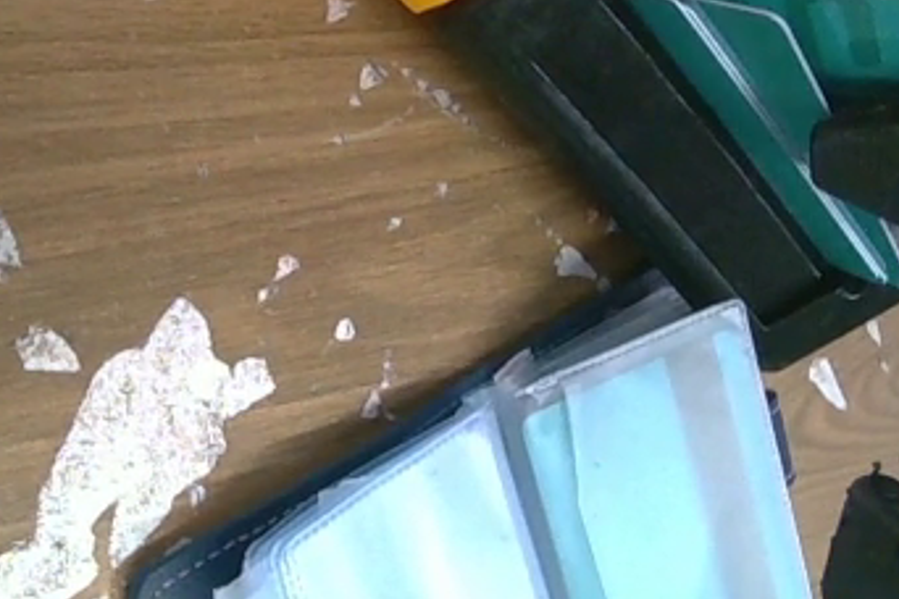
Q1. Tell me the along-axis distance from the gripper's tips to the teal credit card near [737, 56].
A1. I'd say 0.101 m.

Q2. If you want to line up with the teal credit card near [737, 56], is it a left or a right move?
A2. Confirmed: right.

